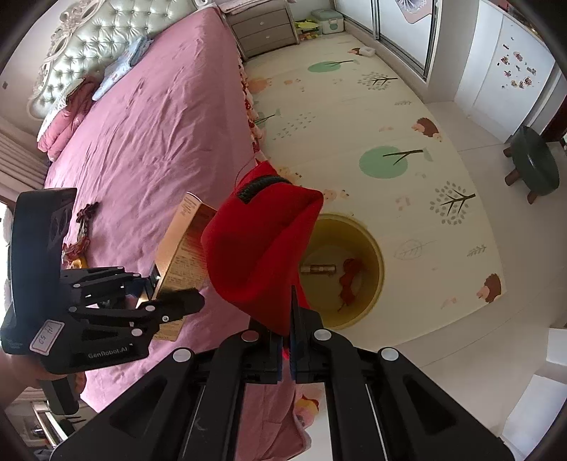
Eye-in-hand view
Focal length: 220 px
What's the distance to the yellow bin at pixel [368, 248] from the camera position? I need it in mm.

Approx. 515 millimeters

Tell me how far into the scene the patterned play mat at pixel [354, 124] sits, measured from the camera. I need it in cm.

Approx. 83.9 centimeters

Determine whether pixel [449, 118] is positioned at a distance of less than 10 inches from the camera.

No

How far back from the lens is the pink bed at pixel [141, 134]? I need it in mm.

Approx. 421 millimeters

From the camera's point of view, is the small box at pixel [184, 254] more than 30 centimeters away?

No

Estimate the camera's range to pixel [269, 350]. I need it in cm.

Approx. 7.8 centimeters

